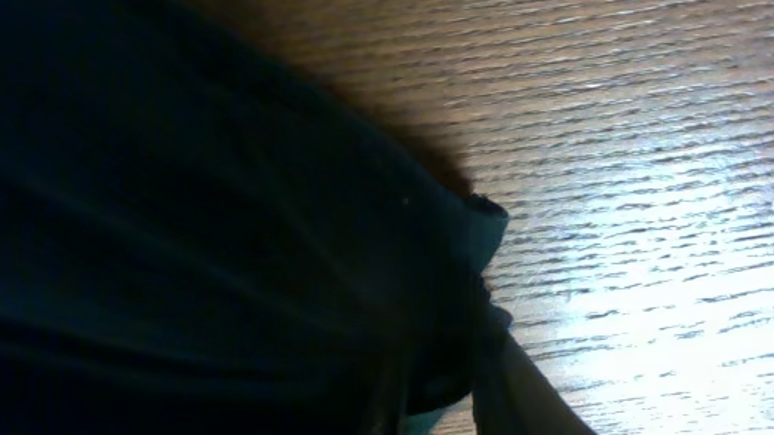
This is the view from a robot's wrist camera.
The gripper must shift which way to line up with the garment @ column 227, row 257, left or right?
left
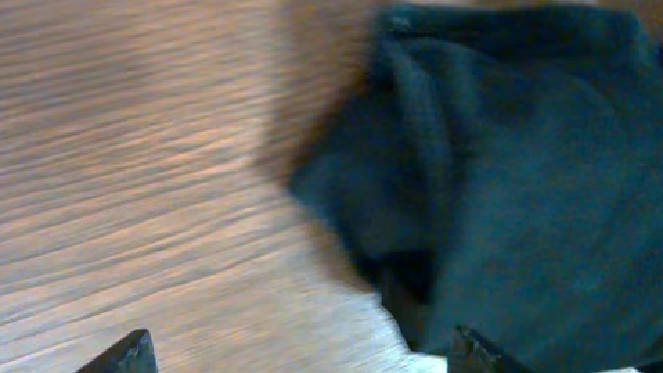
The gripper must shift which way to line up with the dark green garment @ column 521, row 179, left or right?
right
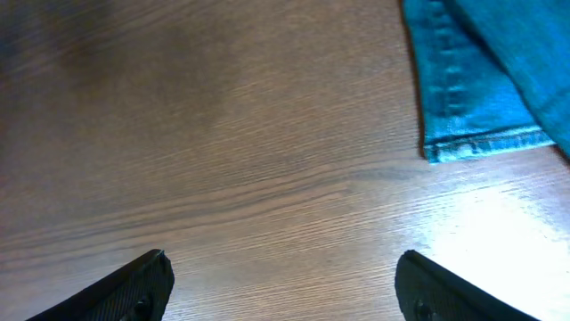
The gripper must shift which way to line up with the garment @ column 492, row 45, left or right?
right
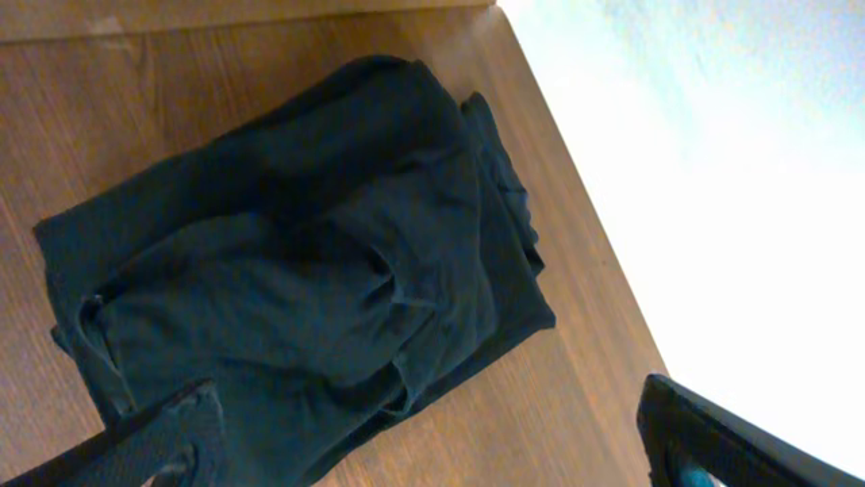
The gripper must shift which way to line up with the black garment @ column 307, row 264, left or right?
left
